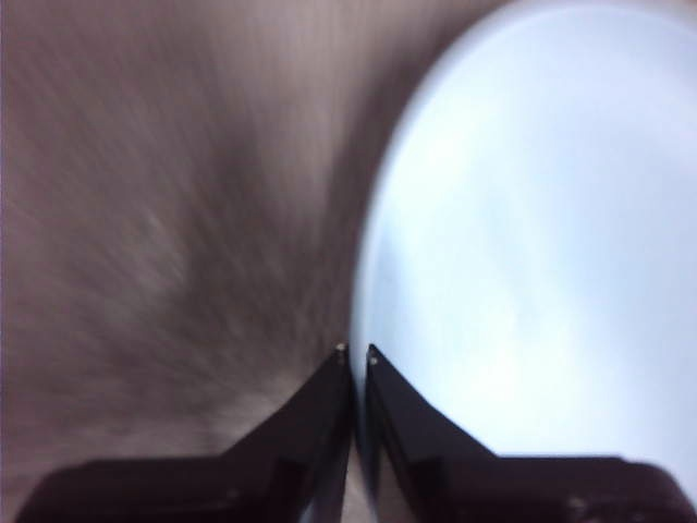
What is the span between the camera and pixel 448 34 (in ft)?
0.569

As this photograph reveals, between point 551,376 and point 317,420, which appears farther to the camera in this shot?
point 551,376

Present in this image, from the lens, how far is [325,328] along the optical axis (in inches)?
6.17

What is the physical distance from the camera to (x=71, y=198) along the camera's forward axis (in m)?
0.143

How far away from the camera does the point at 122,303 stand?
0.144 meters

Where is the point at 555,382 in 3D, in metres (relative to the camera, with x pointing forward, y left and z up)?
(0.170, -0.068, -0.041)

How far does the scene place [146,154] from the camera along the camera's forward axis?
14.8 centimetres

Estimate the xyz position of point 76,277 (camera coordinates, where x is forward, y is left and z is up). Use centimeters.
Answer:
(14.2, 8.0, -0.4)

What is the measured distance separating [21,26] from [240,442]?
0.452 ft

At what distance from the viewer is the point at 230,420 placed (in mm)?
149

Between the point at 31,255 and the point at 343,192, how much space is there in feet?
0.302

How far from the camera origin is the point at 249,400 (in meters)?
0.150

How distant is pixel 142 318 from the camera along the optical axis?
0.475 feet

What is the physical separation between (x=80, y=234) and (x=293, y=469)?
0.109 meters

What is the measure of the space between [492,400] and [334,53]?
0.409ft

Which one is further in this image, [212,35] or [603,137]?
[603,137]

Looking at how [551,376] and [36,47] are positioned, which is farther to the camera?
[551,376]

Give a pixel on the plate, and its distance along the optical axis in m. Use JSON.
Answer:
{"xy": [523, 218], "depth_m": 0.172}
